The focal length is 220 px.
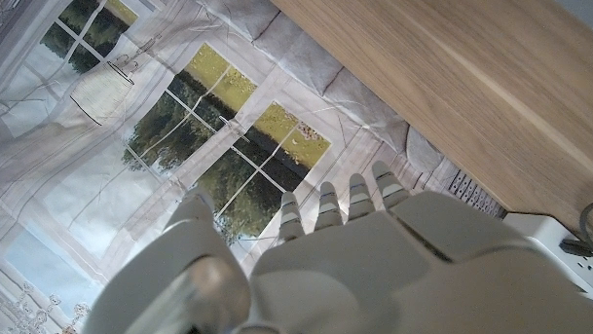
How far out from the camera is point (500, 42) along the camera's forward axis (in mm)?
237

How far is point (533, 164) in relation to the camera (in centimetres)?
31.3

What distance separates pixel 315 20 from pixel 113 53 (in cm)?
47.1

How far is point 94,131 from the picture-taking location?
0.449 m

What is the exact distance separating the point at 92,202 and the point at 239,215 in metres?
0.265

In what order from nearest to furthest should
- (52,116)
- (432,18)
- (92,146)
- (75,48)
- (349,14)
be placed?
(432,18) → (349,14) → (92,146) → (52,116) → (75,48)

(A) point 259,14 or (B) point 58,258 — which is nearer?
(B) point 58,258

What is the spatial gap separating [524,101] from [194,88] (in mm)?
529

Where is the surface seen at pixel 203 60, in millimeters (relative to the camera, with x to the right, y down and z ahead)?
(-203, -210, 474)

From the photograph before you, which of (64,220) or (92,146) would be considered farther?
(92,146)

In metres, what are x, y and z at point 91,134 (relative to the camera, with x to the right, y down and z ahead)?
(-0.428, -0.061, 0.447)

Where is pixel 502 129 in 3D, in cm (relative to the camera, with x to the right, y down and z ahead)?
(28.6, -4.7, 30.8)

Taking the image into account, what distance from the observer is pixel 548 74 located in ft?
0.746

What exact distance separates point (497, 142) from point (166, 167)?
1.787ft

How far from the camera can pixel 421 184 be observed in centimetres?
42.1

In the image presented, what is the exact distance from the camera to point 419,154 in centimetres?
43.3

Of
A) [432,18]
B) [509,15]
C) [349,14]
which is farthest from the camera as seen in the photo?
[349,14]

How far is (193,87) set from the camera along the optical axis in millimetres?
461

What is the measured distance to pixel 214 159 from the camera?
0.408 metres

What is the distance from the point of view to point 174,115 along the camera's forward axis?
450 millimetres

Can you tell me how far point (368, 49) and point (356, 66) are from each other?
5.5 centimetres

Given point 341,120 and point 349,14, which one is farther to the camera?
point 341,120

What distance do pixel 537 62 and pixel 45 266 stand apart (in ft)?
2.493
